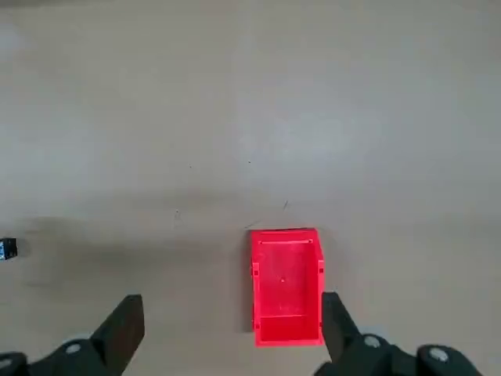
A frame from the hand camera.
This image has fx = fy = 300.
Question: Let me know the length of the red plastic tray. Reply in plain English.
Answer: 186 mm end to end.

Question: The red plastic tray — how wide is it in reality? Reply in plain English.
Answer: About 109 mm.

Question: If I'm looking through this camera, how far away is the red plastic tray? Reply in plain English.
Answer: Roughly 539 mm.

